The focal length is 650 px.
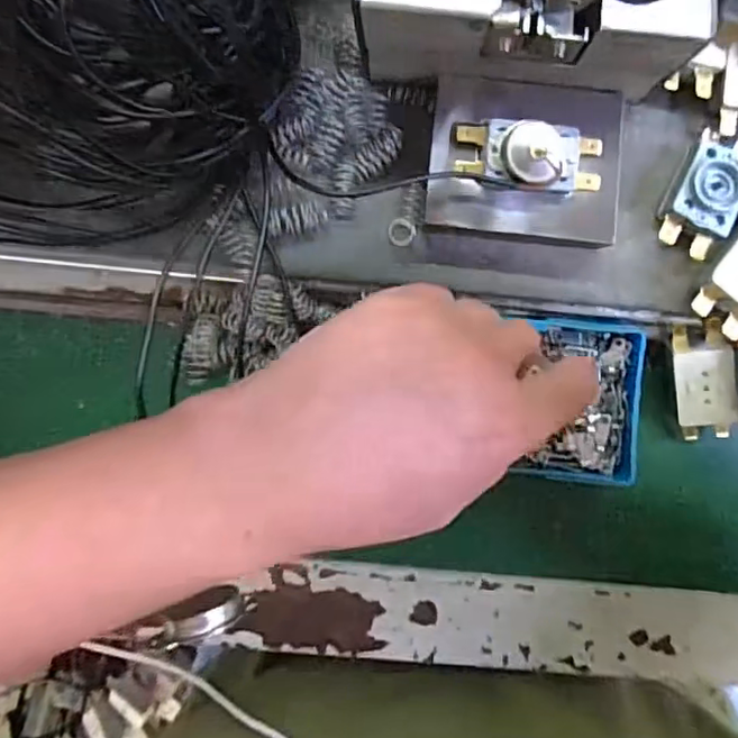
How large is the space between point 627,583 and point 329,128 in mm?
256

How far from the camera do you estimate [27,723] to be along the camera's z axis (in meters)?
0.73

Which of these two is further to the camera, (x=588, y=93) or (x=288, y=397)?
(x=588, y=93)

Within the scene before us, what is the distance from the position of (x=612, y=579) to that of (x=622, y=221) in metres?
0.17

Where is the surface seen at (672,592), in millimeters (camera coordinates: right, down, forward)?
(147, 100, 333)

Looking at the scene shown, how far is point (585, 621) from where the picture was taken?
332mm

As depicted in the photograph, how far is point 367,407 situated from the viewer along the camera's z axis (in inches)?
8.60

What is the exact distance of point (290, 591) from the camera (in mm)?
338

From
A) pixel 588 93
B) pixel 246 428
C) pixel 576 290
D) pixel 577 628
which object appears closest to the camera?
pixel 246 428

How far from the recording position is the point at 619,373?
0.30 metres

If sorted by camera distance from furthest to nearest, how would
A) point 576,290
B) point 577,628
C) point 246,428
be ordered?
point 577,628
point 576,290
point 246,428

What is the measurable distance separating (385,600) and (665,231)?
0.694 feet

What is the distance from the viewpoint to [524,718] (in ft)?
1.13

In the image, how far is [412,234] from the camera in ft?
0.93

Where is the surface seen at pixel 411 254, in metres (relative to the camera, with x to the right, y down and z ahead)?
(0.020, -0.053, 0.286)

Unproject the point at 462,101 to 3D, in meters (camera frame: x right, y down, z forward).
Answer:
(0.040, -0.114, 0.255)

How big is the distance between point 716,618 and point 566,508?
8.4 cm

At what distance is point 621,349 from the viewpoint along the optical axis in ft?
0.99

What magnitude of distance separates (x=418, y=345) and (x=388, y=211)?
3.32 inches

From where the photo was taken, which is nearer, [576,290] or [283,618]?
[576,290]

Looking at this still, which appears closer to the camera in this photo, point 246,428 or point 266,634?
point 246,428

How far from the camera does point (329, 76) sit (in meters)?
0.27

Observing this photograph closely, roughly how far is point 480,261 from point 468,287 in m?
0.01
